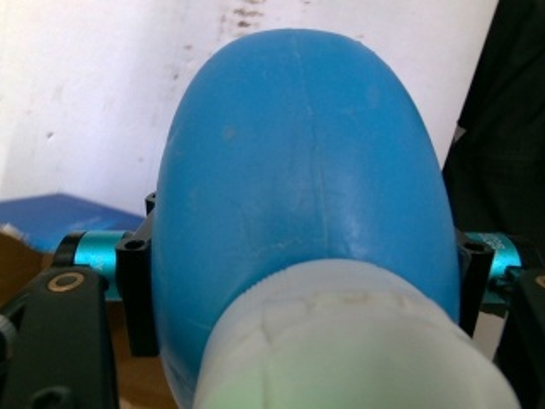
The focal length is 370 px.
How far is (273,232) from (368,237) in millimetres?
20

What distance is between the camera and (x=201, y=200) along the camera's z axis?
0.08 meters

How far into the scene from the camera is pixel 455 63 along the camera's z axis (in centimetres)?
38.3

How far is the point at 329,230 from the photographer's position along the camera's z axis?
0.250 ft

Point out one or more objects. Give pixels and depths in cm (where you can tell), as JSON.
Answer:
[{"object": "bottle", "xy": [302, 179], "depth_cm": 7.9}, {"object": "white cap", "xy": [353, 350]}]

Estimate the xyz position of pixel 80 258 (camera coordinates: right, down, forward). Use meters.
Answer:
(-0.049, 0.014, 0.091)

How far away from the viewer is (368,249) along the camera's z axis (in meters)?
0.08

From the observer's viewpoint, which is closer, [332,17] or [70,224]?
[70,224]

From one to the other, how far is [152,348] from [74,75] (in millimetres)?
373

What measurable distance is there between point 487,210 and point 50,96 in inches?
19.66

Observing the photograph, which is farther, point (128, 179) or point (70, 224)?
point (128, 179)

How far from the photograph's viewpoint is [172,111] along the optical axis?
1.255 feet

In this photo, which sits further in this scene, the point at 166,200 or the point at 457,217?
the point at 457,217

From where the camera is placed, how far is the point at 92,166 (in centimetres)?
38.8

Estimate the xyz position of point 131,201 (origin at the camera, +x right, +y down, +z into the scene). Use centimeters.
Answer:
(-15.3, -0.3, 39.4)

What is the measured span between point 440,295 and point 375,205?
25mm

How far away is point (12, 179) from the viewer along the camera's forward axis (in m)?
0.39

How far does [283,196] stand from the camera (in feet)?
0.26
